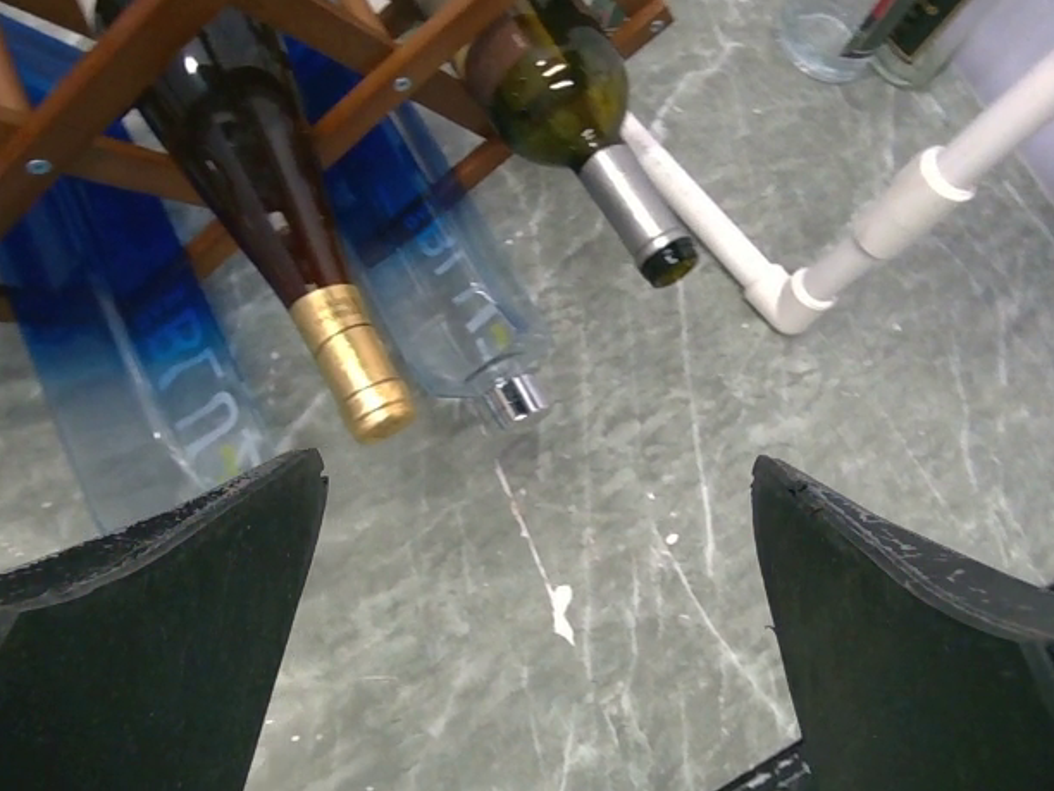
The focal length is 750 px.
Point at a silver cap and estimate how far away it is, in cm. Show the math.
Location: (515, 400)
Opposite edges: (488, 413), (537, 388)
Size in the image = √((537 − 488)² + (413 − 388)²) = 55 px
Actual size ≈ 2.8 cm
Depth = focal length × actual size ÷ size in the image = 750 × 2.8 ÷ 55 = 38.2 cm
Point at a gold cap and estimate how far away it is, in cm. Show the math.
Location: (372, 395)
Opposite edges: (318, 290), (391, 434)
Size in the image = √((391 − 318)² + (434 − 290)²) = 161 px
Actual size ≈ 6.6 cm
Depth = focal length × actual size ÷ size in the image = 750 × 6.6 ÷ 161 = 30.7 cm
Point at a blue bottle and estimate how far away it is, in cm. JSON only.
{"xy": [159, 423], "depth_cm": 30.7}
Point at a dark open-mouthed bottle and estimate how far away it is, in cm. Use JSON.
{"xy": [221, 104], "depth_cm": 31.3}
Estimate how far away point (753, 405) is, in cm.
51.3
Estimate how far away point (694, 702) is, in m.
0.422
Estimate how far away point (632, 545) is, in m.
0.450
